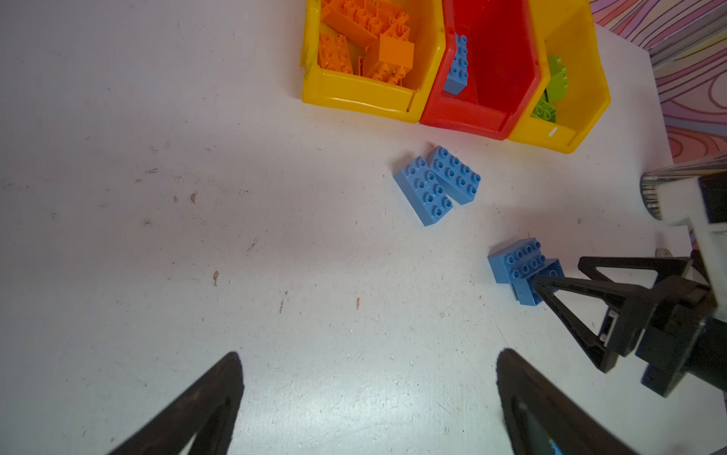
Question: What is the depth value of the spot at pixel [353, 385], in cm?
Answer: Around 22.6 centimeters

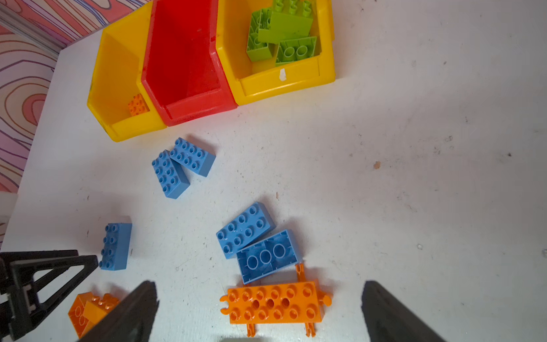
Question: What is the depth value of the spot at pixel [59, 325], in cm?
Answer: Around 33.8 centimeters

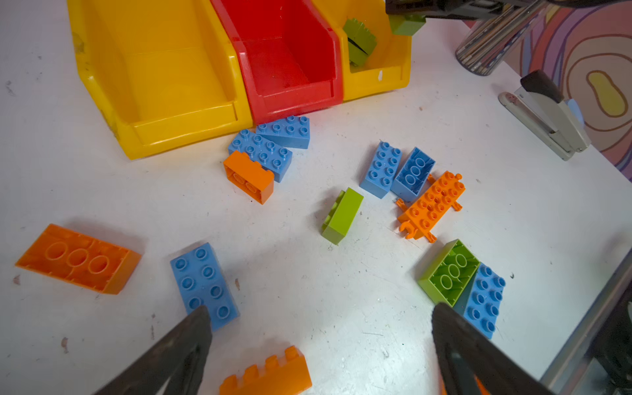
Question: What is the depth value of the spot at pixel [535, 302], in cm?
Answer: Around 25.6 centimeters

